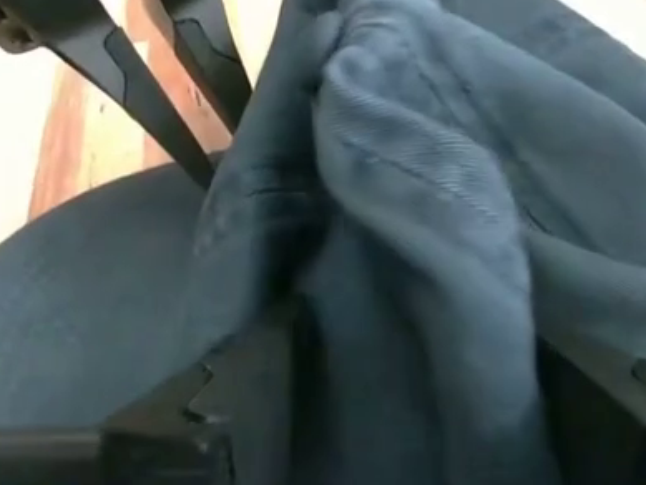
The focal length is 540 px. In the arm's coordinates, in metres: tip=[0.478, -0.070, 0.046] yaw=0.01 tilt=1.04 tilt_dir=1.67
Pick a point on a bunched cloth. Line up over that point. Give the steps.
Bunched cloth: pixel (427, 205)
Spot straight below the gripper: (406, 310)
Error right in the picture ≈ 0.006 m
Error up in the picture ≈ 0.005 m
Picture right, in the arm's axes = (cos(yaw), sin(yaw)) = (cos(0.01), sin(0.01)) = (1.000, 0.010)
Picture up, in the arm's axes = (-sin(yaw), cos(yaw)) = (-0.010, 1.000)
Move = error right × picture right + error up × picture up = 0.006 × (1.000, 0.010) + 0.005 × (-0.010, 1.000) = (0.006, 0.005) m
Goal = tip + move = (0.478, -0.070) + (0.006, 0.005) = (0.484, -0.065) m
Length of the move = √(0.006² + 0.005²) = 0.008 m
Already lined up (within 0.02 m)? 0.008 < 0.02, so yes
